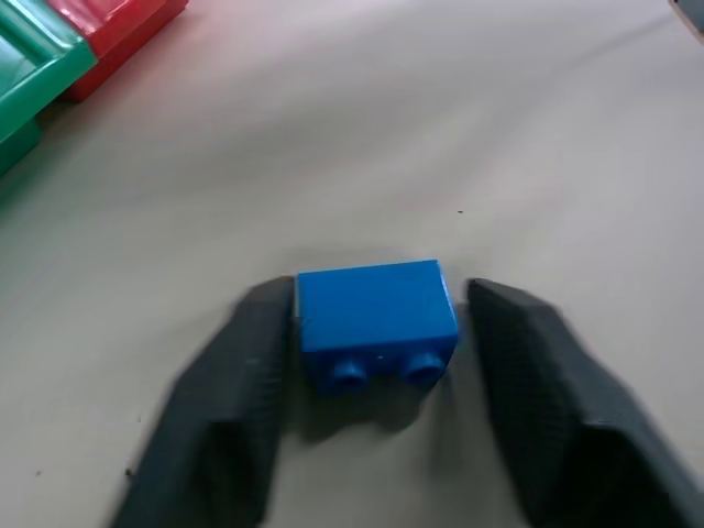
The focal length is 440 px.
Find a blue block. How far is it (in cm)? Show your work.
Position in the image: (372, 319)
Edges: (302, 332), (455, 320)
Span in pixels = √((455 - 302)² + (332 - 320)²) = 153 px
Physical span ≈ 3.1 cm
Distance from the camera = focal length × physical span / span in pixels = 440 × 3.1 / 153 = 8.9 cm
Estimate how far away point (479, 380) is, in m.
0.093
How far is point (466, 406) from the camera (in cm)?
9.0
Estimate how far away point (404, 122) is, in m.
0.156
